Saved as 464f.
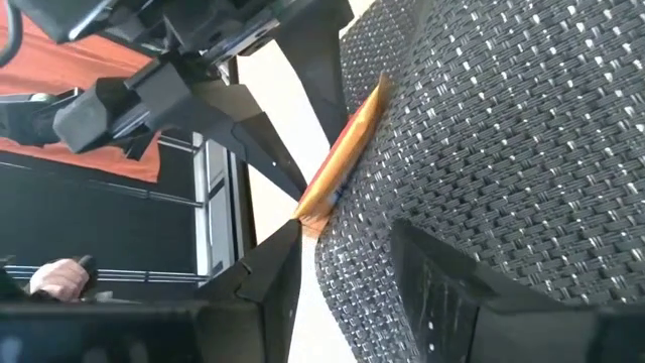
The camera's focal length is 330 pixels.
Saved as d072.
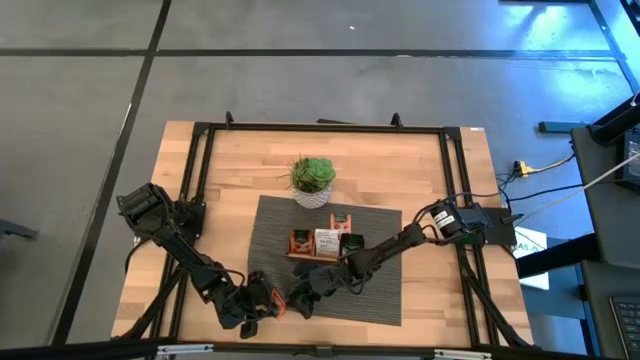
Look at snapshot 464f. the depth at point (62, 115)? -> 0.5 feet
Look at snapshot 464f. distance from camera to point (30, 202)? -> 5.2 feet
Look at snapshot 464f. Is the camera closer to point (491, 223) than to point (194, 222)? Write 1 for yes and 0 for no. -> 1
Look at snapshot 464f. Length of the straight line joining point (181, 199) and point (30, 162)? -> 2.5 feet
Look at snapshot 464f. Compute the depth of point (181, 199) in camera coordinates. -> 6.9 feet
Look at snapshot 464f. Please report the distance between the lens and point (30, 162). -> 5.5 feet
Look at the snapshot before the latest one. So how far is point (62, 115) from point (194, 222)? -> 6.8 feet
